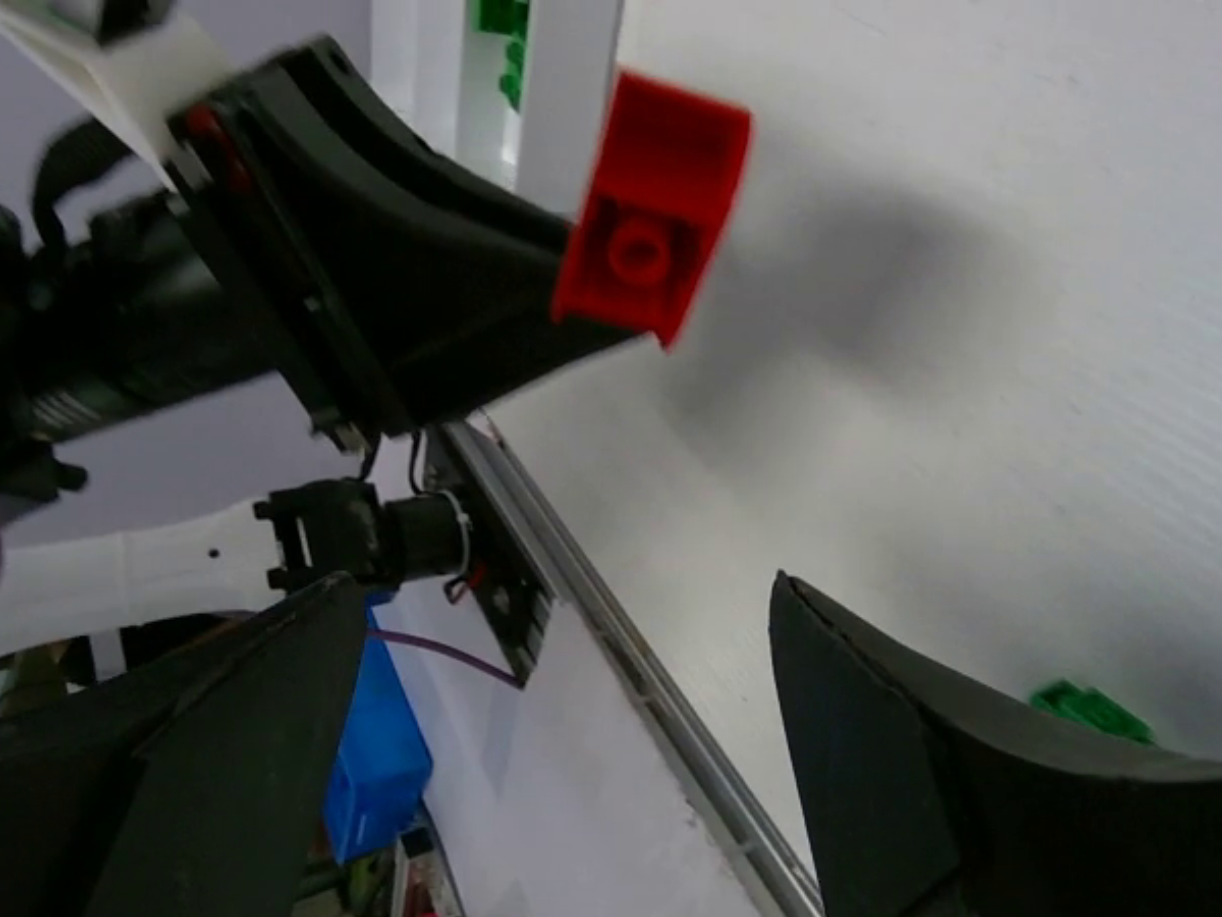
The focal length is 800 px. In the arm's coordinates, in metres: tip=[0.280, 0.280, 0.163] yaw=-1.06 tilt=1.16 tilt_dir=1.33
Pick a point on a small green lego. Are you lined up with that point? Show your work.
Small green lego: at (1078, 704)
Spot straight below the gripper: (1040, 506)
Gap right in the image ≈ 0.021 m
Gap up in the image ≈ -0.050 m
Image right, in the arm's axes = (cos(yaw), sin(yaw)) = (cos(-1.06), sin(-1.06)) = (0.489, -0.872)
Image up, in the arm's axes = (-sin(yaw), cos(yaw)) = (0.872, 0.489)
Move = gap right * image right + gap up * image up = 0.021 * (0.489, -0.872) + (-0.050) * (0.872, 0.489) = (-0.033, -0.043) m
Target = tip + move = (0.280, 0.280) + (-0.033, -0.043) = (0.247, 0.237) m
Distance to move = sqrt((-0.033)^2 + (-0.043)^2) = 0.054 m
Lined up (within 0.02 m)? 0.054 >= 0.02, so no
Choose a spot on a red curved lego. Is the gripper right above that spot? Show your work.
Red curved lego: at (671, 162)
Spot straight below the gripper: (1040, 506)
Gap right in the image ≈ -0.030 m
Gap up in the image ≈ 0.084 m
Image right, in the arm's axes = (cos(yaw), sin(yaw)) = (cos(-1.06), sin(-1.06)) = (0.489, -0.872)
Image up, in the arm's axes = (-sin(yaw), cos(yaw)) = (0.872, 0.489)
Move = gap right * image right + gap up * image up = -0.030 * (0.489, -0.872) + 0.084 * (0.872, 0.489) = (0.059, 0.067) m
Target = tip + move = (0.280, 0.280) + (0.059, 0.067) = (0.339, 0.347) m
Distance to move = sqrt(0.059^2 + 0.067^2) = 0.089 m
Lined up (within 0.02 m)? 0.089 >= 0.02, so no
